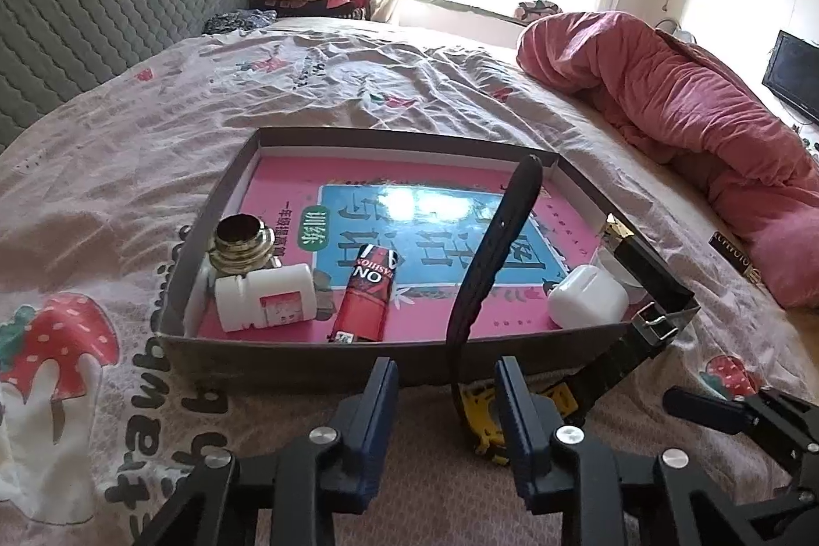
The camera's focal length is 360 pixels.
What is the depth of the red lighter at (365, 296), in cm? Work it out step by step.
Real span ≈ 2.2 cm
Opposite edges: (346, 290), (388, 305)
Apparent span = √((388 − 346)² + (305 − 290)²) = 45 px
Depth = focal length × real span / apparent span = 360 × 2.2 / 45 = 17.6 cm
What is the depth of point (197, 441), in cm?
10.6
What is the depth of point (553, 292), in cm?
19.7
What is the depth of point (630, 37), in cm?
64.3
